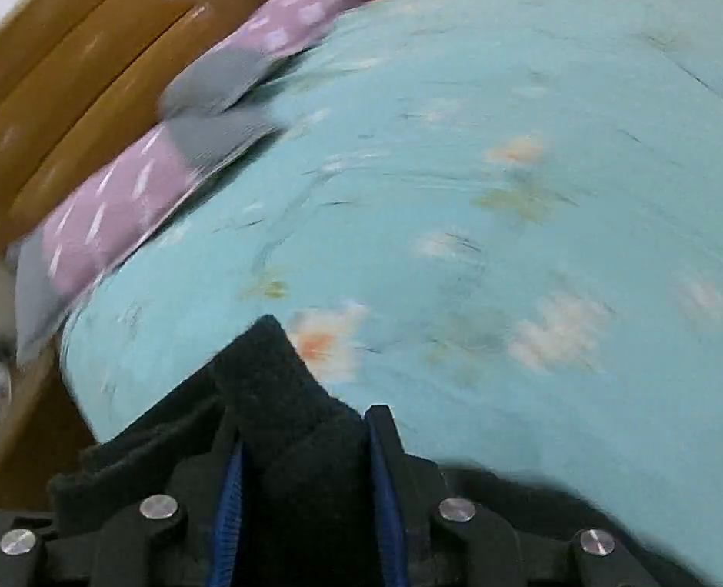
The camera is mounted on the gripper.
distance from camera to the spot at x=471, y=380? 0.286 metres
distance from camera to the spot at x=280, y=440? 0.103 metres
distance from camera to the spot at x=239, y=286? 0.472 metres
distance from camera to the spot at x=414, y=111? 0.508 metres
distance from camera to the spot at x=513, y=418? 0.256 metres
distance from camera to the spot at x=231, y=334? 0.429 metres
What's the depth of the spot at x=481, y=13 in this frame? 0.584 metres
